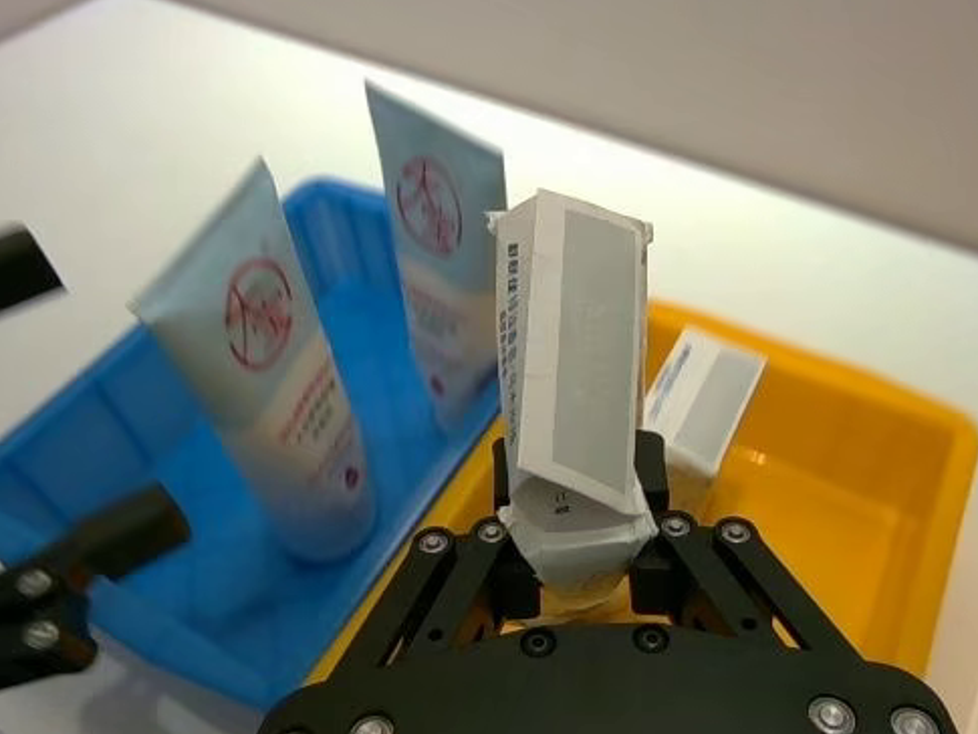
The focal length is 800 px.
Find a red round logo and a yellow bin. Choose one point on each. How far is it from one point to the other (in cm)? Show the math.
Red round logo: pixel (259, 299), depth ≈ 26.6 cm
Yellow bin: pixel (851, 470), depth ≈ 36.1 cm
Gap in the image plane ≈ 24.6 cm
Depth gap = 36.1 - 26.6 = 9.5 cm
Distance = sqrt(gap in the image plane^2 + depth gap^2) = sqrt(24.6^2 + 9.5^2) = 26.4 cm
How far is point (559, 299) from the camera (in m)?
0.145
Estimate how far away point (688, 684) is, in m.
0.115
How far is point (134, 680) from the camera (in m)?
0.333
